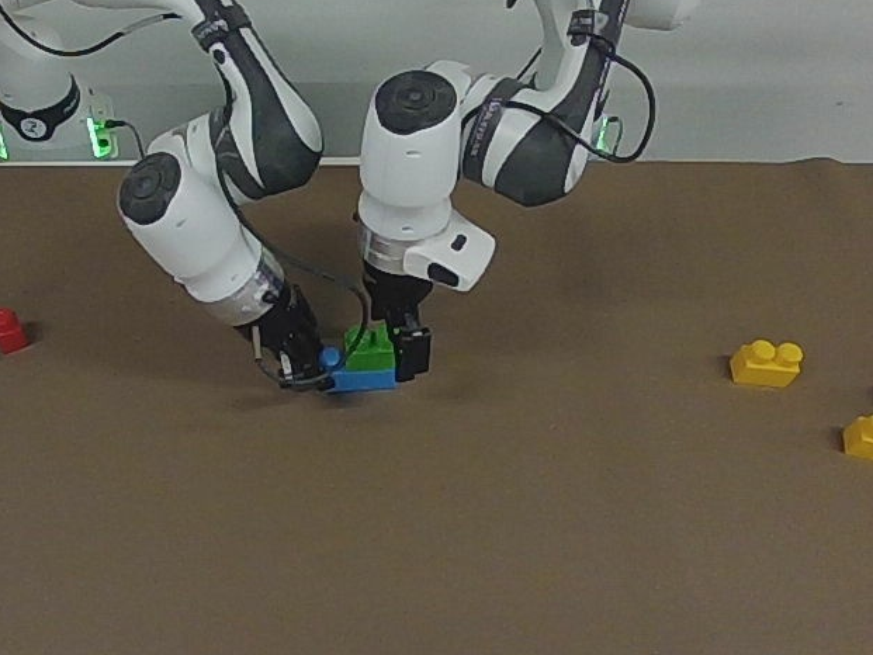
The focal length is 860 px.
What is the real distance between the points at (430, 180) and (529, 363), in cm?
39.2
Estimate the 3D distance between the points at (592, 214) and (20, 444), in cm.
80.1
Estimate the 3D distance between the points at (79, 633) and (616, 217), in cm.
85.9
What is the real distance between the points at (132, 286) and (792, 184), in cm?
94.2
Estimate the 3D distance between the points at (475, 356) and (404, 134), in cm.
41.4
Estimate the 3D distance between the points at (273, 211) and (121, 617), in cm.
57.4
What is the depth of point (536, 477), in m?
0.965
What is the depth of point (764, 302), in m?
1.108
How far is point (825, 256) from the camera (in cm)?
116.4
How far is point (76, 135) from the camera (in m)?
1.327
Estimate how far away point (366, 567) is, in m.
0.899
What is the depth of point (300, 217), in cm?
118.3
